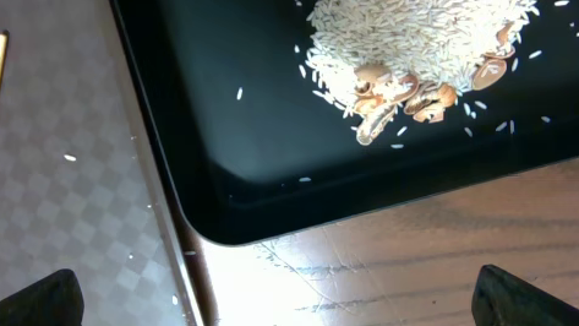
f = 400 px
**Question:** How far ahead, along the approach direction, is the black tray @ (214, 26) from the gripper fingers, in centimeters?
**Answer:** 15.8

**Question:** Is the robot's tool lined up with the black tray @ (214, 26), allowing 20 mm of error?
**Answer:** No.

